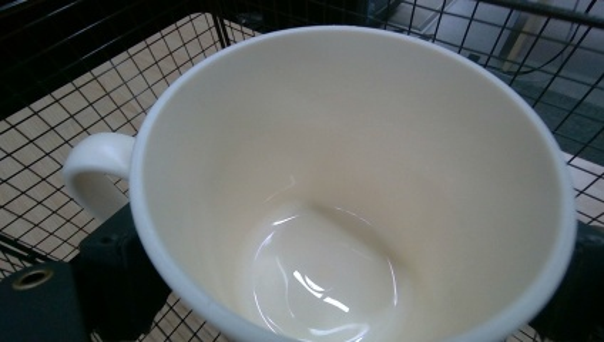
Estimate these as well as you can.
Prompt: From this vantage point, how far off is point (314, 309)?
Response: 0.119 metres

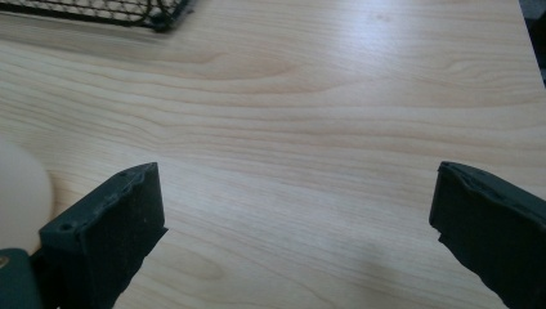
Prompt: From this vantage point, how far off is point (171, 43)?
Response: 0.199 metres

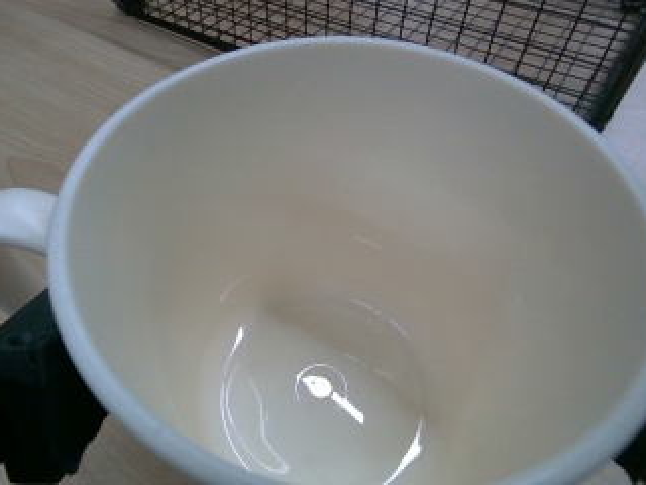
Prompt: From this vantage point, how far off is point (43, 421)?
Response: 0.062 metres

